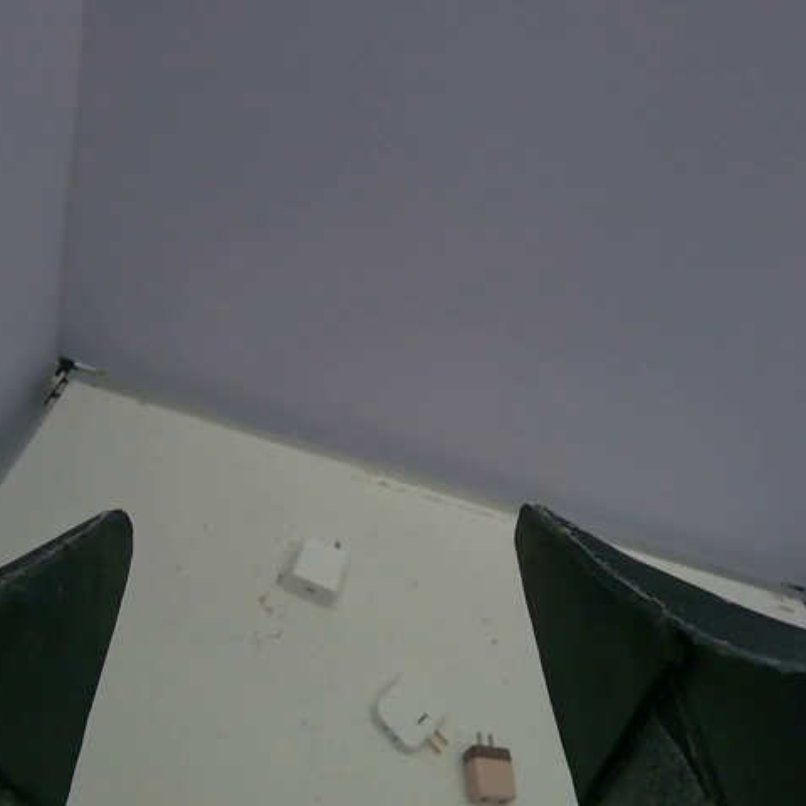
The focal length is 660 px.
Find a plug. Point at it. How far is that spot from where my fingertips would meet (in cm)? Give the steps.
Where the fingertips would meet: pixel (325, 516), depth ≈ 14.8 cm
Plug: pixel (487, 764), depth ≈ 60.7 cm
Forward = object depth - fingertip depth = 60.7 - 14.8 = 45.9 cm
Right of the fingertips ≈ 12.6 cm
Down from the fingertips ≈ 30.9 cm
Total distance = √(forward² + right² + down²) = √(45.9² + 12.6² + 30.9²) = 56.7 cm
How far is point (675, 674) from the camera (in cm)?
7.7
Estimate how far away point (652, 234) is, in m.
0.672
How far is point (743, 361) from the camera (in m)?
0.763
